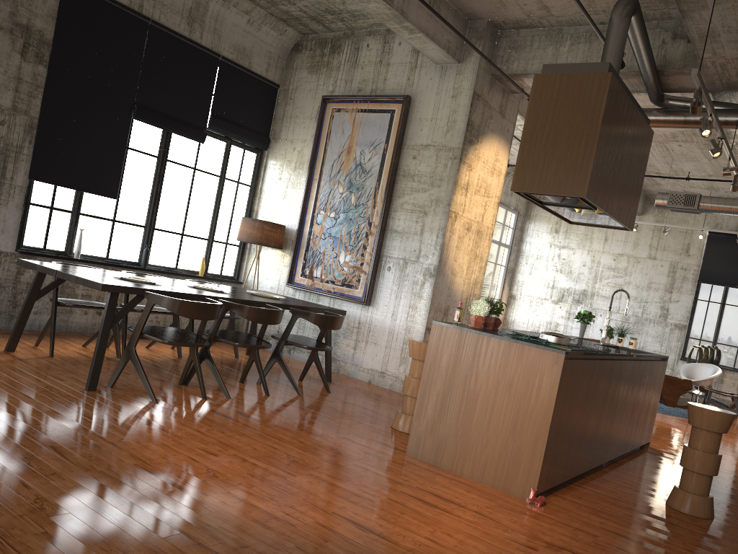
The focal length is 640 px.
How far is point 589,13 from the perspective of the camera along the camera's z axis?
793 centimetres

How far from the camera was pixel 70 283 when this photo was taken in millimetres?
8526

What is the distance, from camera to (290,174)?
34.8 ft

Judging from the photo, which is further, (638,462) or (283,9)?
(283,9)

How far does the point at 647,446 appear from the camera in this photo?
28.4 feet

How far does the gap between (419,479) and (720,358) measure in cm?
1387

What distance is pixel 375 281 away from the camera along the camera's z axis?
943cm

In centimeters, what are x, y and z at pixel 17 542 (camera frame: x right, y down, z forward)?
(-165, 115, 301)

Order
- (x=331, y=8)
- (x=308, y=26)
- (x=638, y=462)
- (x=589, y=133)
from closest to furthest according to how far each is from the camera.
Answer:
(x=589, y=133)
(x=638, y=462)
(x=331, y=8)
(x=308, y=26)

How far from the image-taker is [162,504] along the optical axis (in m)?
3.74

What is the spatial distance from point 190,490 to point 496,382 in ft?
8.70

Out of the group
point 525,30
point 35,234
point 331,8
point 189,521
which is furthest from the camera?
point 331,8

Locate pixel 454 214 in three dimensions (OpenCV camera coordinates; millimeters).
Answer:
(1197, -1163, 8955)

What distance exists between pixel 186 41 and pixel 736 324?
14.9 metres

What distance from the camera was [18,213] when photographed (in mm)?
7838

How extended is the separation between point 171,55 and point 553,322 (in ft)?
45.1

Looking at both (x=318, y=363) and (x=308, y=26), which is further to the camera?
(x=308, y=26)

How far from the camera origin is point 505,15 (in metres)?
8.49

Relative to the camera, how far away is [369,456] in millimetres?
5585

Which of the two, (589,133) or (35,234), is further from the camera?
(35,234)

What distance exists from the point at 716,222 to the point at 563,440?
14.0 meters

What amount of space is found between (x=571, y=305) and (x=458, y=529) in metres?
15.7

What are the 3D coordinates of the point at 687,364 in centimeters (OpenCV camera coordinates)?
(798, 167, 1598)
